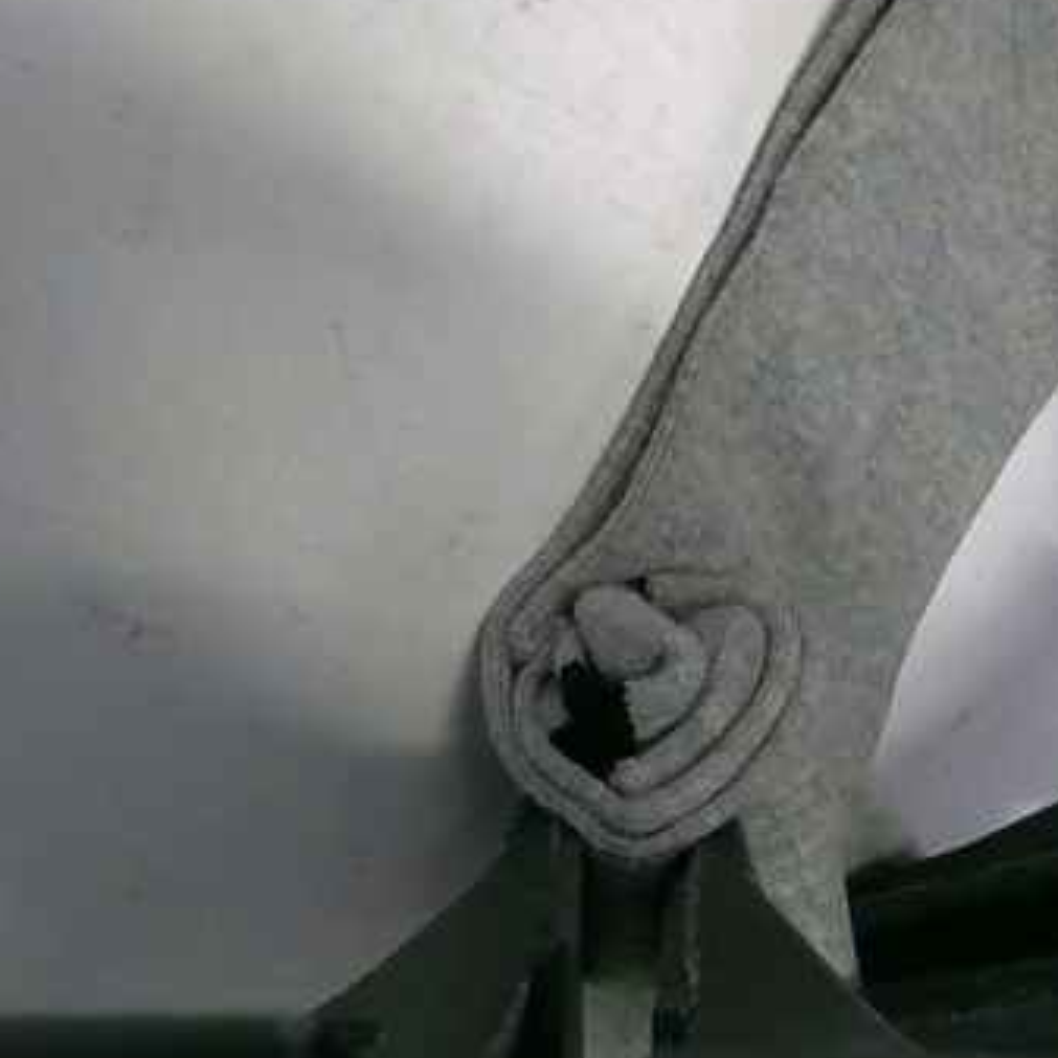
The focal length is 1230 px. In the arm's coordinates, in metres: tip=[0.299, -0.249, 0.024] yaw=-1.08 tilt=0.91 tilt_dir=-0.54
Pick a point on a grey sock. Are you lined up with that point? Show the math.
Grey sock: at (984, 155)
Where the gripper would land if lowered straight down: (561, 764)
Gap right in the picture: about 0.074 m
Gap up in the picture: about 0.070 m
Picture right, in the arm's axes = (cos(yaw), sin(yaw)) = (cos(-1.08), sin(-1.08)) = (0.471, -0.882)
Picture up, in the arm's axes = (-sin(yaw), cos(yaw)) = (0.882, 0.471)
Move = gap right * picture right + gap up * picture up = 0.074 * (0.471, -0.882) + 0.070 * (0.882, 0.471) = (0.097, -0.032) m
Target = tip + move = (0.299, -0.249) + (0.097, -0.032) = (0.396, -0.281) m
Distance to move = sqrt(0.097^2 + (-0.032)^2) = 0.102 m
Lined up (within 0.02 m)? 0.102 >= 0.02, so no
